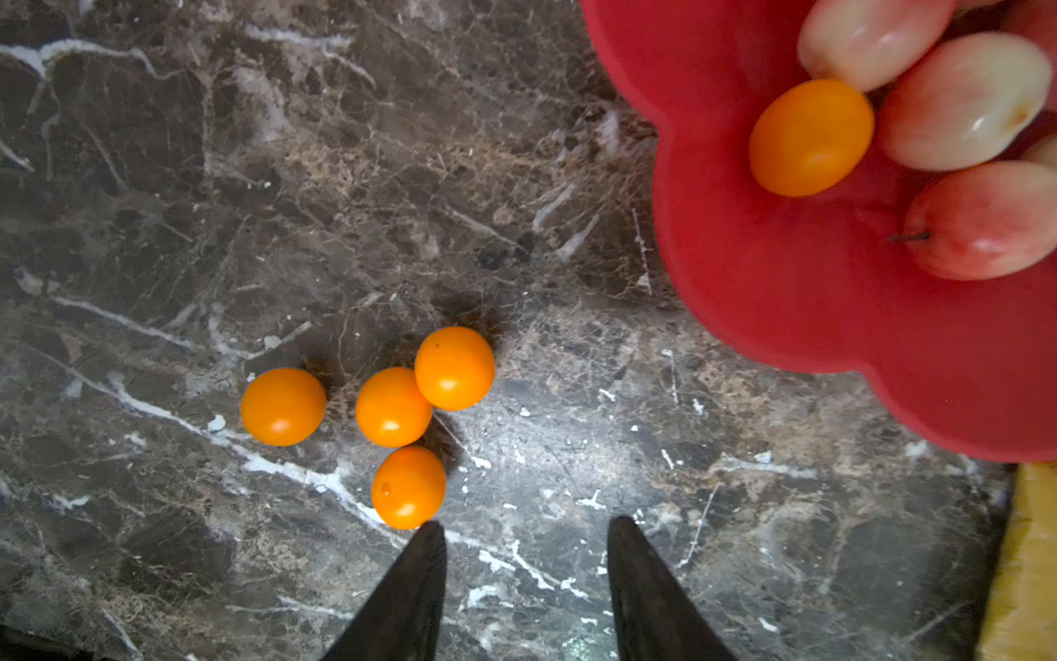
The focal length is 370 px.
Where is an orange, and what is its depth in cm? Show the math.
Position in the image: (393, 407)
Edge pixels: (373, 375), (411, 443)
Apparent size = √((411 − 373)² + (443 − 375)²) = 78 px
True size ≈ 3.2 cm
Depth = focal length × true size ÷ apparent size = 370 × 3.2 ÷ 78 = 15.2 cm
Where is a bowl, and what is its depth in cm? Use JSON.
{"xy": [800, 320], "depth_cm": 11.7}
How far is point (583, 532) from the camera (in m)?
0.187
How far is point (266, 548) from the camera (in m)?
0.213
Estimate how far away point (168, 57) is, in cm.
16.5
